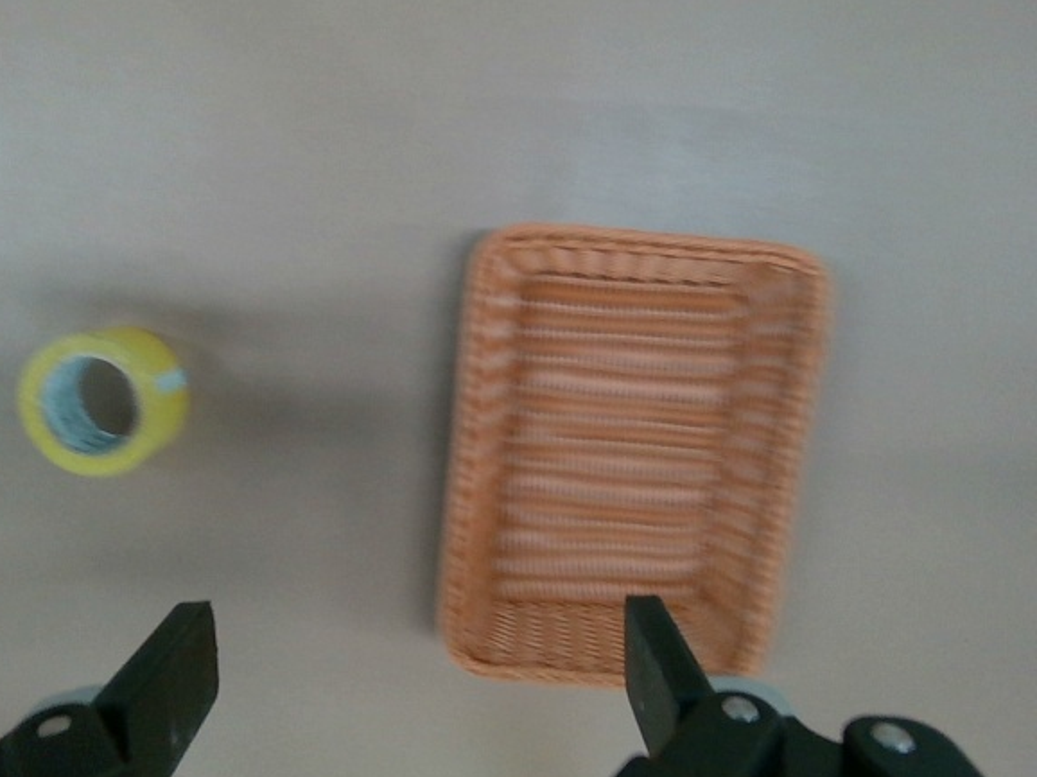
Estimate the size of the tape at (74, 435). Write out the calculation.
True size ≈ 10.6 cm
Edge pixels: (91, 333), (117, 473)
Size in pixels = √((117 − 91)² + (473 − 333)²) = 142 px
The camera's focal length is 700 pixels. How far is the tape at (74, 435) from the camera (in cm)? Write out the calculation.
Depth = focal length × true size ÷ size in pixels = 700 × 10.6 ÷ 142 = 52.3 cm
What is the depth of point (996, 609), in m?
0.566
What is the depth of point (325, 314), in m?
0.545
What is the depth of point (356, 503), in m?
0.570
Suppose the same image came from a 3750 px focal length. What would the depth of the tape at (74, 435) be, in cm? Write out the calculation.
Depth = focal length × true size ÷ size in pixels = 3750 × 10.6 ÷ 142 = 279.9 cm
